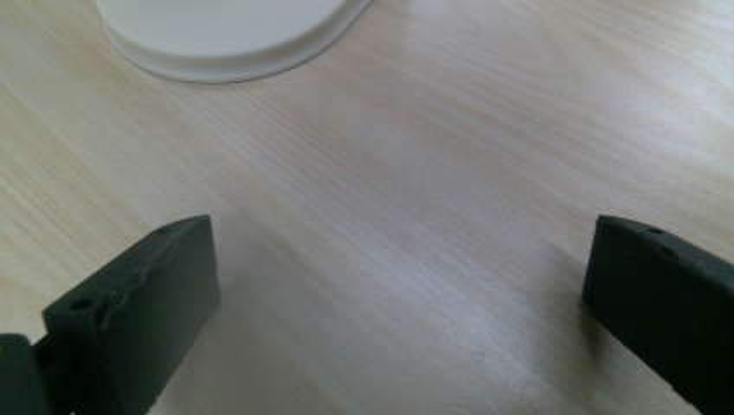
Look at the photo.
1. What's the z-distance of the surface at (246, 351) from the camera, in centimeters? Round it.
9
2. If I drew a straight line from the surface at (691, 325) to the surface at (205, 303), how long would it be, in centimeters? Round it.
9
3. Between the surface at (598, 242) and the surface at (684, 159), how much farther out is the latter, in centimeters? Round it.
4
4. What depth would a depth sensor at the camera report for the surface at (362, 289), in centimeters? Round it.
10
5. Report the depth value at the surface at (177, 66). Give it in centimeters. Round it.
13
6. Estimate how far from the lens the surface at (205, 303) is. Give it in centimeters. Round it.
8
